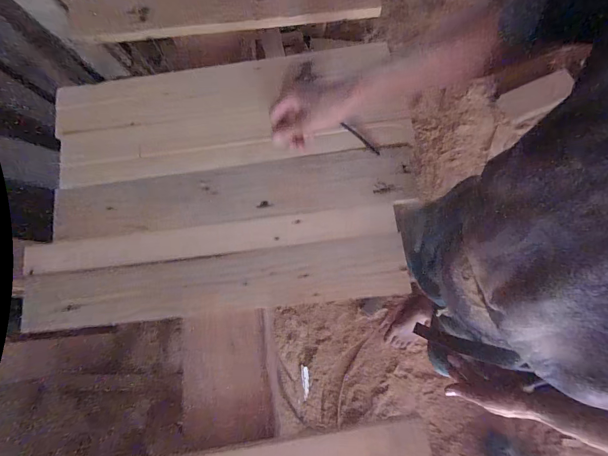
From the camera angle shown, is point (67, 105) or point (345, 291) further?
point (67, 105)

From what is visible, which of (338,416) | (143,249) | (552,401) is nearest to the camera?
(552,401)

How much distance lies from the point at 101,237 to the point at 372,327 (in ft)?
3.168

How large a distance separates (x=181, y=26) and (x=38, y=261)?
51.4 cm

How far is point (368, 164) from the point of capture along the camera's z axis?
56.4cm

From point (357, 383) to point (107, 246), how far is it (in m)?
0.991

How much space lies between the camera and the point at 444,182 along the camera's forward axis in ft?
4.357

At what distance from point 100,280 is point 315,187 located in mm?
389

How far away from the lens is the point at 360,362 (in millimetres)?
1185

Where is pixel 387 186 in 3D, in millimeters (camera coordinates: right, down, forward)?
(145, -72, 553)

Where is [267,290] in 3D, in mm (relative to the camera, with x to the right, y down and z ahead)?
(-59, 102, 515)

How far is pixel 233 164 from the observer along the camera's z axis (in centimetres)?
56.8

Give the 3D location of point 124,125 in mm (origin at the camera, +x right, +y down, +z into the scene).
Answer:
(-335, -191, 592)

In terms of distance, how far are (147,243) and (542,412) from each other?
63.3 cm

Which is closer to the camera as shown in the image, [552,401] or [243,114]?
[552,401]

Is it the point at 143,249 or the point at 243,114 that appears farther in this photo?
the point at 243,114

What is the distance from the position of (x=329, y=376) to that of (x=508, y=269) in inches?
40.52

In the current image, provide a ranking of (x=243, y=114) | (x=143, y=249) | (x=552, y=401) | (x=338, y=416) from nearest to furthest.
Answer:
(x=552, y=401) < (x=143, y=249) < (x=243, y=114) < (x=338, y=416)

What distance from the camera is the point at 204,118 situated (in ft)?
1.954

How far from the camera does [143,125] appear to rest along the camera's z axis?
0.594 meters

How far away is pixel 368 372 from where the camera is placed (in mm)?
1175

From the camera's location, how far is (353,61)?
0.593 metres

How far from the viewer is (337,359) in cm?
118.9
